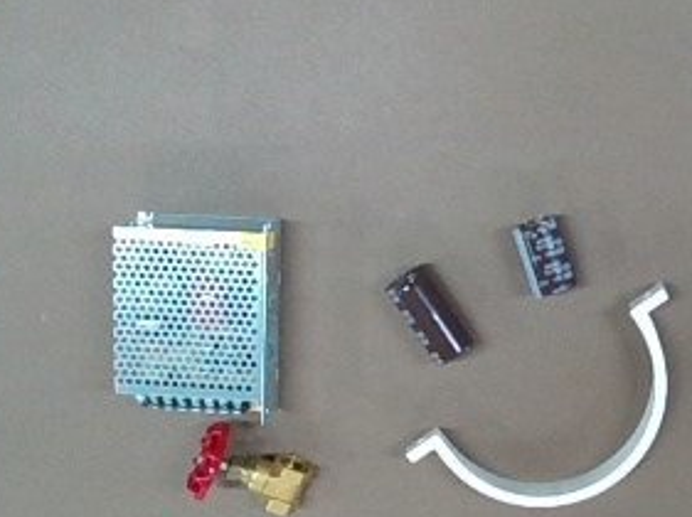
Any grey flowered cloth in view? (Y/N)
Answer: N.
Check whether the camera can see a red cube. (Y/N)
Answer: N.
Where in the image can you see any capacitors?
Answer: (x=429, y=316)
